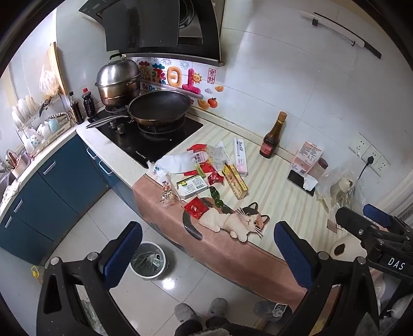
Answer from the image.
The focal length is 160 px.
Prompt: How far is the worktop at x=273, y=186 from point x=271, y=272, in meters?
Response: 0.351 meters

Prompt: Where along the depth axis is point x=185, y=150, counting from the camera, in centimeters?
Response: 70.5 centimeters

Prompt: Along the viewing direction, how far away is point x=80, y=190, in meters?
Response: 1.010 meters

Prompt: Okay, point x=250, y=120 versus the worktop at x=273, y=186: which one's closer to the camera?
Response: the worktop at x=273, y=186

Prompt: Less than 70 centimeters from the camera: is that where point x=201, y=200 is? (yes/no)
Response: yes

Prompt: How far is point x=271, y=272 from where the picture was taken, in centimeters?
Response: 40.6 centimeters

